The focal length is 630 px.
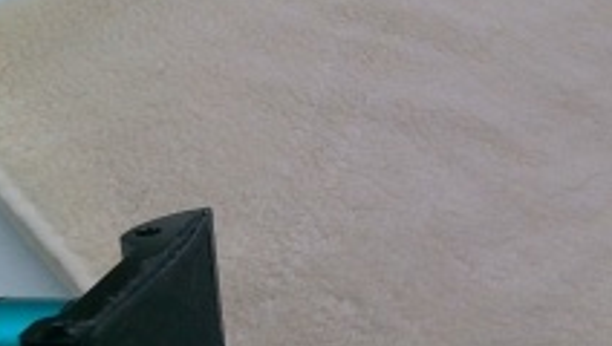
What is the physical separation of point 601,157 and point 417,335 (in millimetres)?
97

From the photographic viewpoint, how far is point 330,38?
255mm

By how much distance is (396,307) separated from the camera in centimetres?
18.0

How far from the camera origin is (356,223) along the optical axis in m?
0.200

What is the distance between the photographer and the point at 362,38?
0.833ft

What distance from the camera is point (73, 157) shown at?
0.223 metres

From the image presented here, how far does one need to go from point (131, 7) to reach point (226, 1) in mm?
38

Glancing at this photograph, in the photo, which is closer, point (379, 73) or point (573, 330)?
point (573, 330)

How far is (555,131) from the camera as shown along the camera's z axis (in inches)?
8.66

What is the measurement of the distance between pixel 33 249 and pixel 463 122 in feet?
0.481

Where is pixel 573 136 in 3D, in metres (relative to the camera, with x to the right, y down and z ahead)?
(0.097, -0.013, 0.218)

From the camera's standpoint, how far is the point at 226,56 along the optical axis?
251 mm

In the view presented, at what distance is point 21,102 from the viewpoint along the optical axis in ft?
0.791

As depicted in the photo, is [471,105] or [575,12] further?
[575,12]

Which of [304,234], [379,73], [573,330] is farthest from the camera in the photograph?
[379,73]

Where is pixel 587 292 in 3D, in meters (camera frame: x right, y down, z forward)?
(0.085, 0.036, 0.179)

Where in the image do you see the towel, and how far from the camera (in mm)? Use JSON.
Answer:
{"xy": [480, 85], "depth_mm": 236}

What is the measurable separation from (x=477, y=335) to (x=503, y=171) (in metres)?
0.063
